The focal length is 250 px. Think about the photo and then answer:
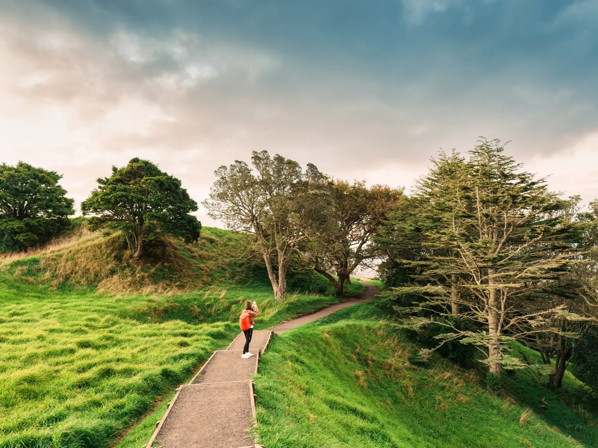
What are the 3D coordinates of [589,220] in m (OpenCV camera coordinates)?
(24.31, -0.28, 20.73)

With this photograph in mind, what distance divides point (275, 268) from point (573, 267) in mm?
27468

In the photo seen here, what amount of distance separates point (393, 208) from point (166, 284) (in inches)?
981

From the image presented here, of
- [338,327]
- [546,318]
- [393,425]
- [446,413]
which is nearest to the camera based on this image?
[393,425]

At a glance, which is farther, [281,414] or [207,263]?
[207,263]

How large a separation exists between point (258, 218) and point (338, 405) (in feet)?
54.1

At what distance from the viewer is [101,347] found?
9.80 m

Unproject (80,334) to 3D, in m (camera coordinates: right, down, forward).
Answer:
(-9.41, 4.75, 10.70)

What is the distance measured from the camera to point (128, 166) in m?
24.3

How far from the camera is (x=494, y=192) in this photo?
1780 cm

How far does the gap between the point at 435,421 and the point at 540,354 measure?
98.9 feet

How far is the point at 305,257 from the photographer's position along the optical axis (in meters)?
24.1

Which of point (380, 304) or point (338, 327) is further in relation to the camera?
point (380, 304)

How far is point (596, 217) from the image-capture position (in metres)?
19.9

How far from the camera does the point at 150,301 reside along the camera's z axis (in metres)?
17.4

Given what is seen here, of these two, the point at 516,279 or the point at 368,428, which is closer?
the point at 368,428

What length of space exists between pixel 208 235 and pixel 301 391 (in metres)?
29.6

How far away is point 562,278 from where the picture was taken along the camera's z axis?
2111 cm

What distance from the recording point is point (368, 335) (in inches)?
706

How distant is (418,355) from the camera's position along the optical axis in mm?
18406

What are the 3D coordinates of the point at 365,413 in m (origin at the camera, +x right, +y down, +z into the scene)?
(2.59, 7.33, 9.59)

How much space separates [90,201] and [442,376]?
105 ft

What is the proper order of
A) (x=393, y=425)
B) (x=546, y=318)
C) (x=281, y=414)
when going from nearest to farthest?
(x=281, y=414), (x=393, y=425), (x=546, y=318)
